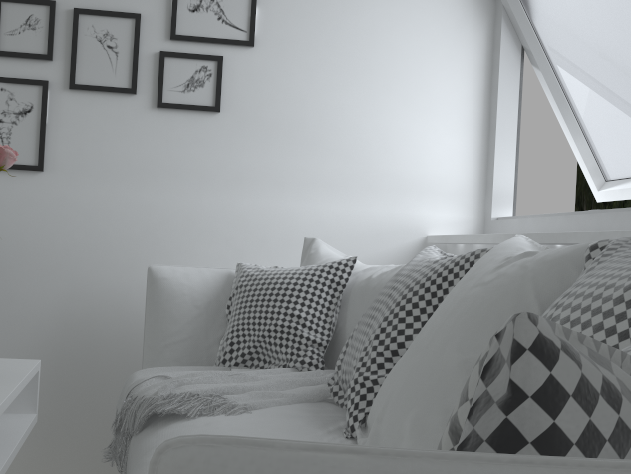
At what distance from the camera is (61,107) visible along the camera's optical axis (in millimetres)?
2949

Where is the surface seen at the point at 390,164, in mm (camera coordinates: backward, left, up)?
(-3165, -264, 258)

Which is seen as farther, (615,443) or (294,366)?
(294,366)

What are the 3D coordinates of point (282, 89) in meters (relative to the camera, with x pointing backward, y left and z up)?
(-3.09, 0.12, 0.52)

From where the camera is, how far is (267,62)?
3.08 m

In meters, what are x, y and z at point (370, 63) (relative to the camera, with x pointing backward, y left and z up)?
(-3.15, -0.19, 0.61)

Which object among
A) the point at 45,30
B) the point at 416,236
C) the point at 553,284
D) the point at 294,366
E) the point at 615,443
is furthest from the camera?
the point at 416,236

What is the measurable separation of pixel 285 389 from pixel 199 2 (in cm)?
148

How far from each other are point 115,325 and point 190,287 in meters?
0.40

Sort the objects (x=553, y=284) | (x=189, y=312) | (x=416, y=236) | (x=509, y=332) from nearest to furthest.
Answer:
(x=509, y=332) < (x=553, y=284) < (x=189, y=312) < (x=416, y=236)

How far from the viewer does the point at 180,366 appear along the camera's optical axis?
2558 mm

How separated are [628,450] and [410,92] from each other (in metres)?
2.83

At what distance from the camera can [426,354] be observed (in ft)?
5.22

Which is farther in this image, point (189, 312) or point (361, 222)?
point (361, 222)

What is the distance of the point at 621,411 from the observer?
43cm

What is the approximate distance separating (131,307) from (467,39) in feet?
5.01

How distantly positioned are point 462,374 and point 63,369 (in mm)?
1857

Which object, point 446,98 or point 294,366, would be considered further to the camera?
point 446,98

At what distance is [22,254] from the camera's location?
2.92 metres

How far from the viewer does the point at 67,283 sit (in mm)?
2948

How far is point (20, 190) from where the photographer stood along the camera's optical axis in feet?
9.59

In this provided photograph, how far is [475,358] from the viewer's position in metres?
1.46

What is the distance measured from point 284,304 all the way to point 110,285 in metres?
0.76
